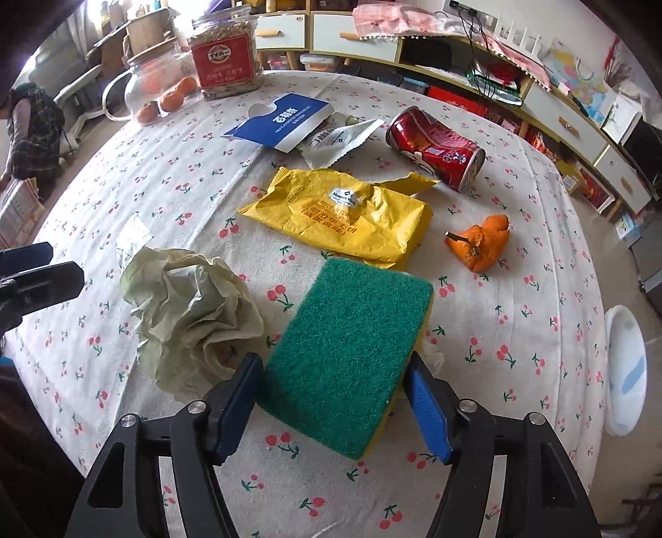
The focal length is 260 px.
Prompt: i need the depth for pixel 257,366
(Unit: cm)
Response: about 10.6 cm

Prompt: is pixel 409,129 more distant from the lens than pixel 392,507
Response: yes

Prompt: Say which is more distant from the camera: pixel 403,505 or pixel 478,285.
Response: pixel 478,285

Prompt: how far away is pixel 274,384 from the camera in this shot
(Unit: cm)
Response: about 10.5 cm

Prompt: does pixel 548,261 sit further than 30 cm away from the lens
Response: no

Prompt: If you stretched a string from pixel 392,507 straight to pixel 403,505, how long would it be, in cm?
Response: about 0.6 cm

